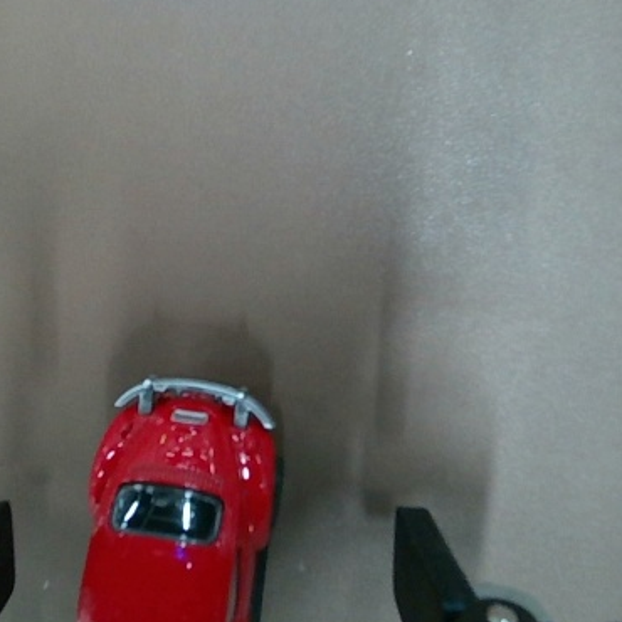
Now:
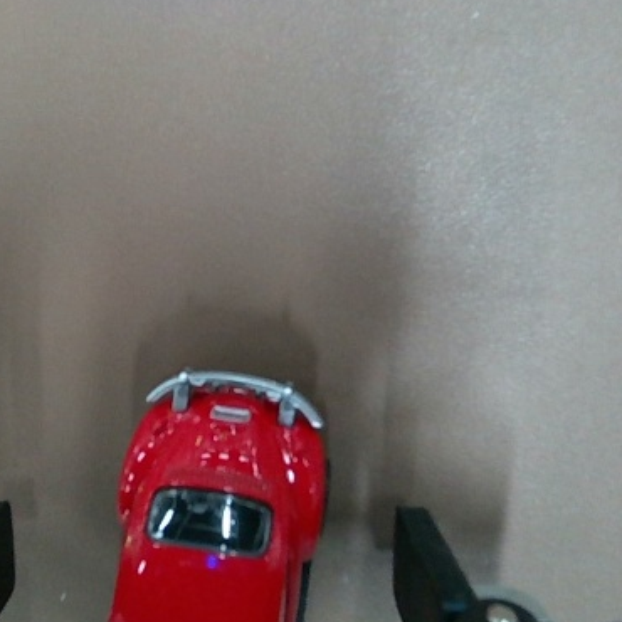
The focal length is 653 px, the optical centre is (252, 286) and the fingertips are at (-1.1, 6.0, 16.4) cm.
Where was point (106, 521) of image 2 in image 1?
[82, 515]
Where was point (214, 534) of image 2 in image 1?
[175, 525]
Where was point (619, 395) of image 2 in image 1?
[604, 394]
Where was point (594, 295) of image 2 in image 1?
[581, 296]
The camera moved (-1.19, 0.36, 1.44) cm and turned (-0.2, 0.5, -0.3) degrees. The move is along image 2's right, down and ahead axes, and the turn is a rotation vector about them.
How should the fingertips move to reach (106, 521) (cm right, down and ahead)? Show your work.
Same point in image 1: (82, 515)
Lens distortion: small
With the camera's turn undone = (82, 515) rotated by (0.2, -0.5, 0.3) degrees = (75, 512)
Parallax in x = 75 − 106 = -31 px
Pixels from centre = 75 − 252 = -177 px
Depth = (focal length × move right − pixels from centre × move ahead) ÷ parallax = (653 × (-1.19) − (-177) × 1.44) ÷ (-31) = (-777.07 − (-254.88)) ÷ (-31) = -522.19 ÷ (-31) = 16.8 cm
Right of the camera = (x − centre x) × depth ÷ focal length = (106 − 252) × 16.8 ÷ 653 = -3.8 cm
Down from the camera = (y − centre y) × depth ÷ focal length = (521 − 286) × 16.8 ÷ 653 = 6.0 cm
Offset = (right, down, depth) − fingertips = (-3.8, 6.0, 16.8) − (-1.1, 6.0, 16.4) = (-2.7, 0.0, 0.4) cm
Between the fingers? maybe
